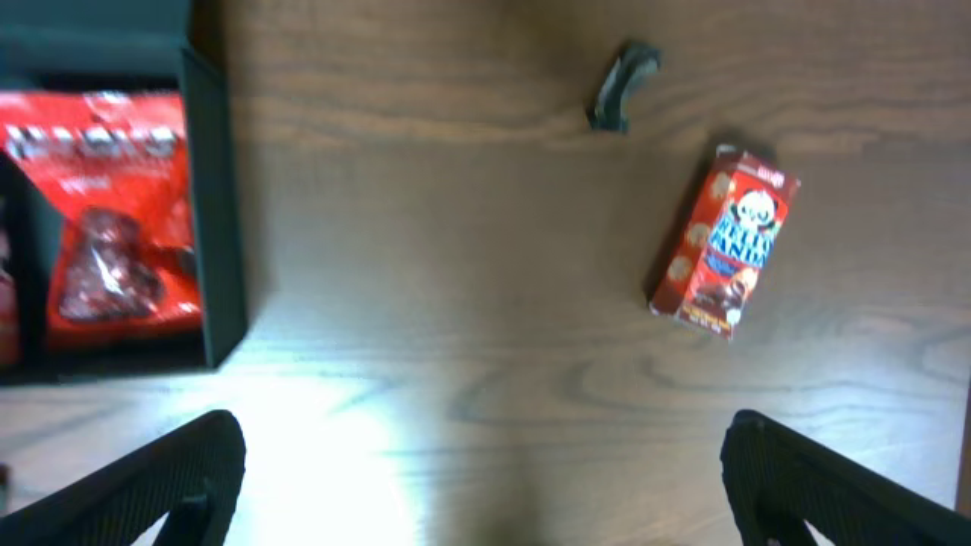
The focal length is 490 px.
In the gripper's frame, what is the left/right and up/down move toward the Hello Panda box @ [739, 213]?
right by 20.4 centimeters; down by 4.9 centimeters
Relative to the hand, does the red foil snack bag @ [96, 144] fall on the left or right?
left
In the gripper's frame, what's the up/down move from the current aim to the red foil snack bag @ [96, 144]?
up by 2.0 centimeters
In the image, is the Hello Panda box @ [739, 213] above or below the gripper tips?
above
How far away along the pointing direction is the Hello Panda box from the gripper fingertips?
30.3 centimeters
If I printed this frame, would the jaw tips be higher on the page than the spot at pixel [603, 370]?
no
